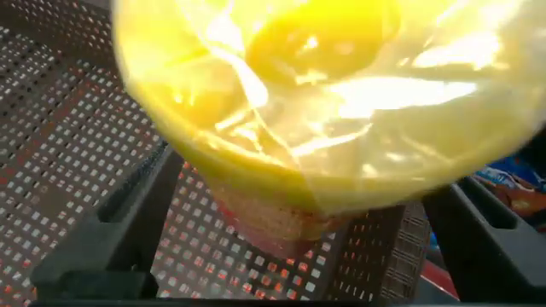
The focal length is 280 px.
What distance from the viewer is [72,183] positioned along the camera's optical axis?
244 mm

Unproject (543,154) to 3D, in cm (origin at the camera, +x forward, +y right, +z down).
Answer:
(39.5, 39.0, -0.7)

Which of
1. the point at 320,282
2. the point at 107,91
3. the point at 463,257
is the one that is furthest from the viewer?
the point at 107,91

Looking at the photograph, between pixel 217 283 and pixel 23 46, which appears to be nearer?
pixel 217 283

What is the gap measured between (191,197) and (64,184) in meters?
0.115

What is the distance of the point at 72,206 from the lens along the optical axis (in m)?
0.237

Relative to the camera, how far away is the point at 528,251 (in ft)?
0.241

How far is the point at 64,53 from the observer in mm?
297

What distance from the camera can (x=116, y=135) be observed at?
26.1cm

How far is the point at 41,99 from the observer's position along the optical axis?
27.9 cm

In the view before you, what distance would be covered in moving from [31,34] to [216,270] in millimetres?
322

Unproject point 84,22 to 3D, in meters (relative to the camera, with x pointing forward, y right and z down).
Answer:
(0.251, -0.171, -0.125)

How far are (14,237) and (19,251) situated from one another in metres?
0.014

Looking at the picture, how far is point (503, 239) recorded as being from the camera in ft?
0.251

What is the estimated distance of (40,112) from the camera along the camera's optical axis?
274 mm

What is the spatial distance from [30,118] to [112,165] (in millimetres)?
107

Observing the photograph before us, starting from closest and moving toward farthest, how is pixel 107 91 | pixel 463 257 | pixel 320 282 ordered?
pixel 463 257 → pixel 320 282 → pixel 107 91

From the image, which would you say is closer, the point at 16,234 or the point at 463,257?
the point at 463,257

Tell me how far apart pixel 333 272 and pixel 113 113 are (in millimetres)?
246

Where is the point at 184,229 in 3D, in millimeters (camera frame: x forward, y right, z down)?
(231, -72, 58)

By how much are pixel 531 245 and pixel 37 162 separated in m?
0.338

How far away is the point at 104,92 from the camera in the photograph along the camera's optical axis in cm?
27.9

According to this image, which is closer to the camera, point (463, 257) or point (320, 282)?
point (463, 257)
